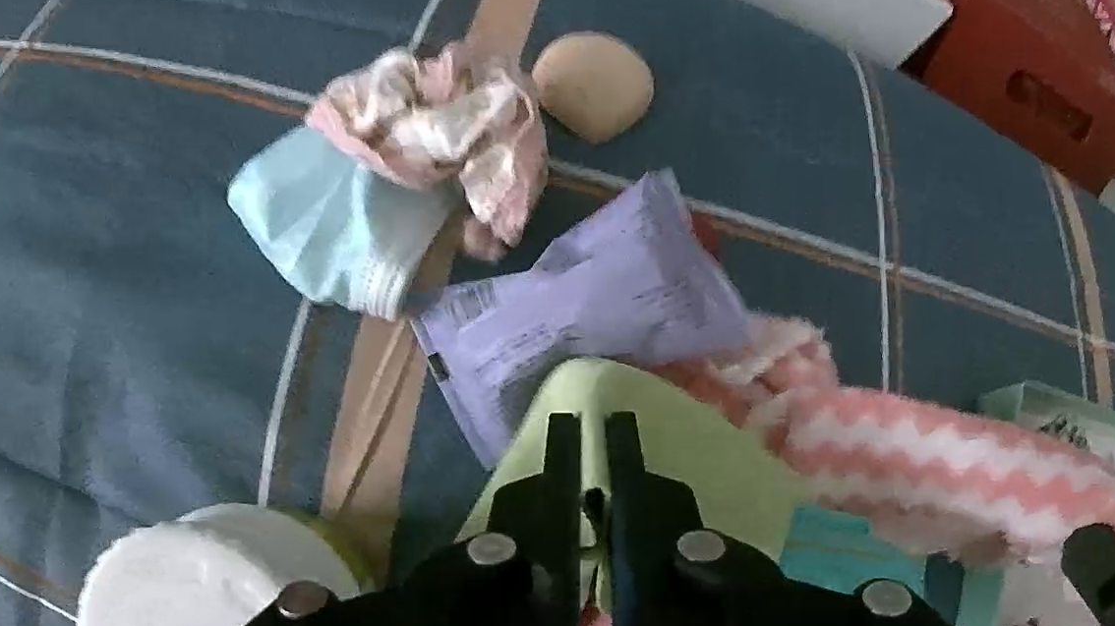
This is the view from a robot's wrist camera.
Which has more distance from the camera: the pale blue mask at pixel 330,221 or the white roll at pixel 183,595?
pale blue mask
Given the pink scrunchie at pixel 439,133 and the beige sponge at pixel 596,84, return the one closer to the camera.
pink scrunchie
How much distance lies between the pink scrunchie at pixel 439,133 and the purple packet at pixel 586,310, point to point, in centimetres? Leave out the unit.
6.8
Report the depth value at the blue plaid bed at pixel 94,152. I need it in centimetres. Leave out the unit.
17.8
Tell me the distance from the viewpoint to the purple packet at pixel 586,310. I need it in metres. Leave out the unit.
0.175
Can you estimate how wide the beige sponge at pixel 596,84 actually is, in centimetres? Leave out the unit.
5.1
